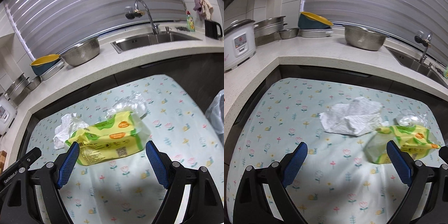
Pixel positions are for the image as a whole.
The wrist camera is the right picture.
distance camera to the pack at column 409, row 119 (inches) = 9.4
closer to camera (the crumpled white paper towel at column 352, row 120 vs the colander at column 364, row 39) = crumpled white paper towel
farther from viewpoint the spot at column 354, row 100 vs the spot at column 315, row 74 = spot at column 315, row 74
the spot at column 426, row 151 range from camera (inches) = 6.9
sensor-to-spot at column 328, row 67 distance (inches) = 15.2
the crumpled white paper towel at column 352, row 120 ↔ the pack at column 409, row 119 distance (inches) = 6.5
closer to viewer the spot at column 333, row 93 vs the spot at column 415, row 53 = spot at column 333, row 93
